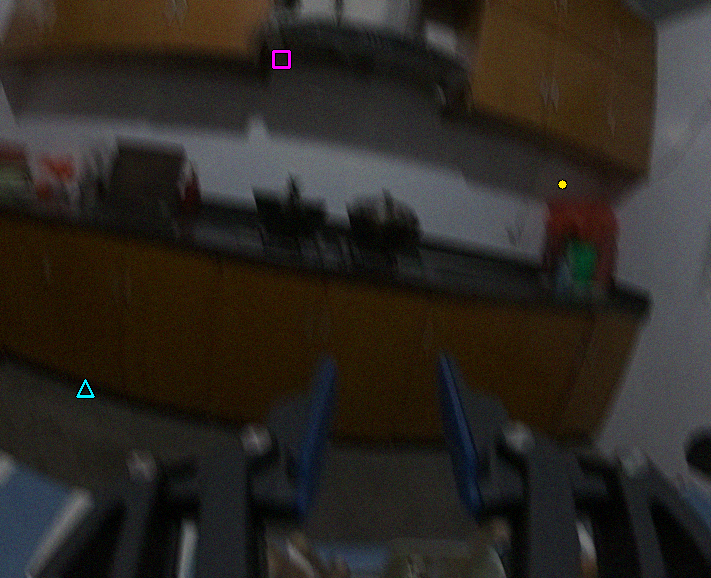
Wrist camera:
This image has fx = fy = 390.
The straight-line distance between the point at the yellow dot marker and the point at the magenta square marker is 1.67 metres.
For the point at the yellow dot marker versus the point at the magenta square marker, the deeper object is the point at the yellow dot marker.
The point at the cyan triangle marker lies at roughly 1.40 metres from the camera.
